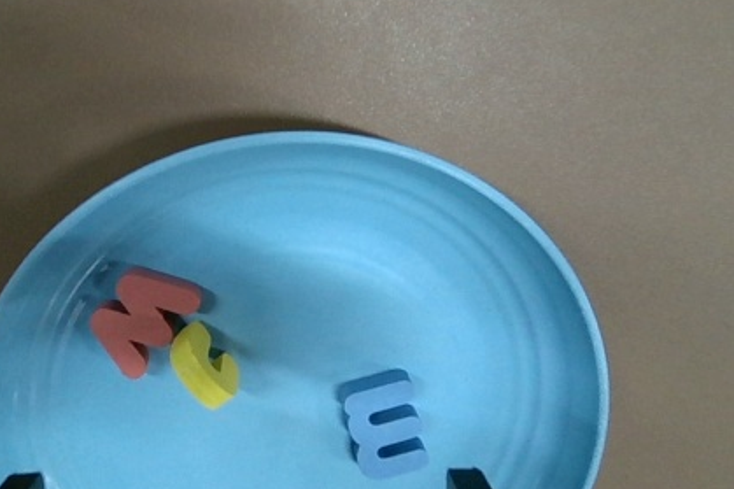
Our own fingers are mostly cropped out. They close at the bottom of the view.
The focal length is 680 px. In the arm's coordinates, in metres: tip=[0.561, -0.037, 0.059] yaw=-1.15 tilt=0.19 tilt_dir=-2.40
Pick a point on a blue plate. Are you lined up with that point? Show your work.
Blue plate: at (349, 256)
Where the gripper would land: (246, 372)
Offset right in the image ≈ 0.032 m
Offset up in the image ≈ 0.036 m
Image right, in the arm's axes = (cos(yaw), sin(yaw)) = (cos(-1.15), sin(-1.15)) = (0.408, -0.913)
Image up, in the arm's axes = (-sin(yaw), cos(yaw)) = (0.913, 0.408)
Move = offset right × image right + offset up × image up = 0.032 × (0.408, -0.913) + 0.036 × (0.913, 0.408) = (0.046, -0.015) m
Goal = tip + move = (0.561, -0.037) + (0.046, -0.015) = (0.607, -0.052) m
Distance to move = √(0.046² + (-0.015)²) = 0.048 m
Lined up (within 0.02 m)? 0.048 ≥ 0.02, so no
